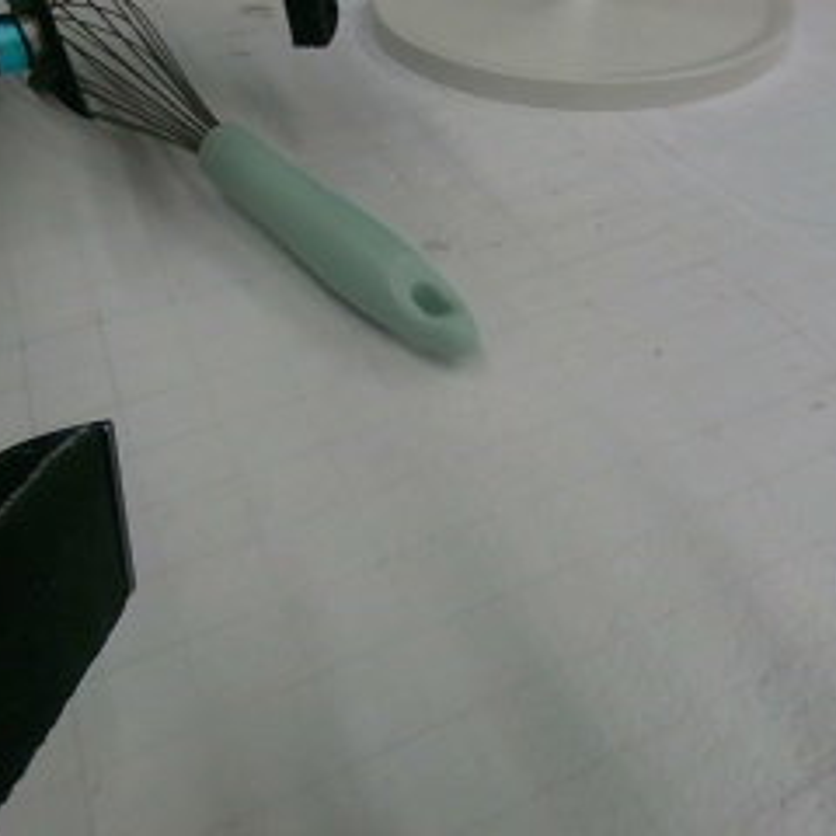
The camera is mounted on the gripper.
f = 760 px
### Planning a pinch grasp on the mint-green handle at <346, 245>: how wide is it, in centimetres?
My estimate is 2.3 centimetres.

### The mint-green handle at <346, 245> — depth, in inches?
Close to 8.9 inches.

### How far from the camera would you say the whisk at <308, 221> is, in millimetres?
235 millimetres, roughly.

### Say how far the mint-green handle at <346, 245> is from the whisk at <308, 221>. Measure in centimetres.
Approximately 1.8 centimetres.

